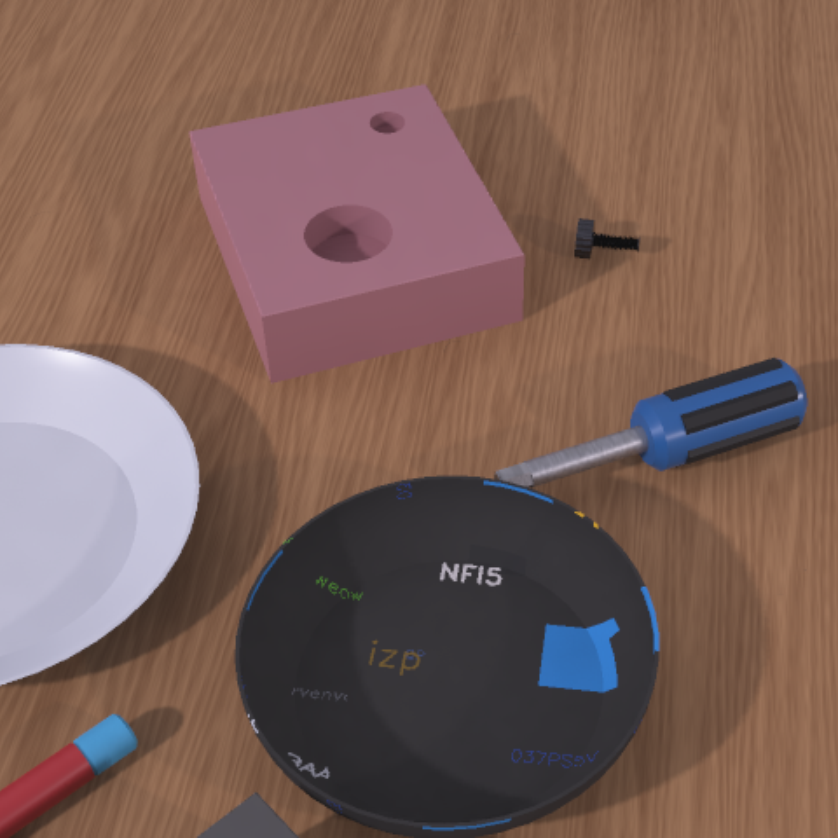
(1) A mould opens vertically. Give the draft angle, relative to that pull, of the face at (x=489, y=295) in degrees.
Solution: Approximately 0°.
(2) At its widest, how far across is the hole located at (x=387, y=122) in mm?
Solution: Approximately 13 mm.
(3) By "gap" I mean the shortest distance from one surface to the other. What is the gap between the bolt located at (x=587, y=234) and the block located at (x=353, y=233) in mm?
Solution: Approximately 28 mm.
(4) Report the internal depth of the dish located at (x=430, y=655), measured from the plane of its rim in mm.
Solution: Approximately 23 mm.
